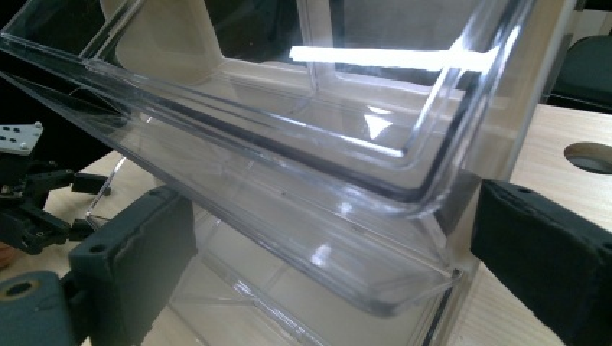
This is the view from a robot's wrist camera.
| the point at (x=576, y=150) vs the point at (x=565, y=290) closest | The point at (x=565, y=290) |
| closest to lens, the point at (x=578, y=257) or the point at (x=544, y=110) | The point at (x=578, y=257) |
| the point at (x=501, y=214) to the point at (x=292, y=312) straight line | 202 mm |
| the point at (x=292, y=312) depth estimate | 247 mm |
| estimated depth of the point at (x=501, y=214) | 82 mm |
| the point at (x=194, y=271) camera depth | 293 mm |
